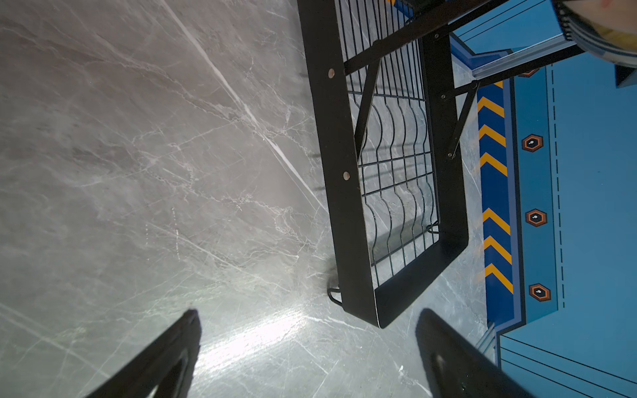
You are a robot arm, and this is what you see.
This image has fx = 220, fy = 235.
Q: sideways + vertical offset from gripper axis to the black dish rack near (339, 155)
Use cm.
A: Right: 2.8 cm; up: 2.0 cm.
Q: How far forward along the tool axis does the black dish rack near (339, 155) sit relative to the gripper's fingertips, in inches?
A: 6.2 in.
